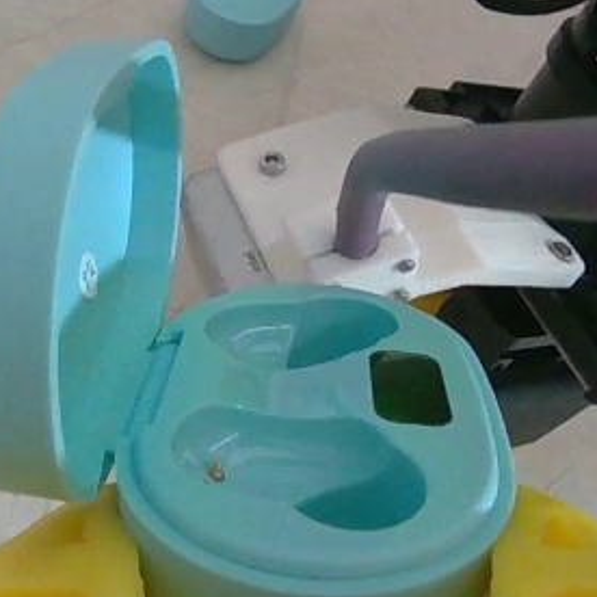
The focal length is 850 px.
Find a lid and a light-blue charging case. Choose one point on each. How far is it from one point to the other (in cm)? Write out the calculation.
Lid: at (87, 107), depth ≈ 7.0 cm
Light-blue charging case: at (303, 440), depth ≈ 8.6 cm
Gap in the image plane ≈ 3.6 cm
Depth gap = 8.6 - 7.0 = 1.6 cm
Total distance = √(gap in the image plane² + depth gap²) = √(3.6² + 1.6²) = 3.9 cm
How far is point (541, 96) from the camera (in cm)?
20.0
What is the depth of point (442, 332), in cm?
10.5
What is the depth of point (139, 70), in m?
0.094
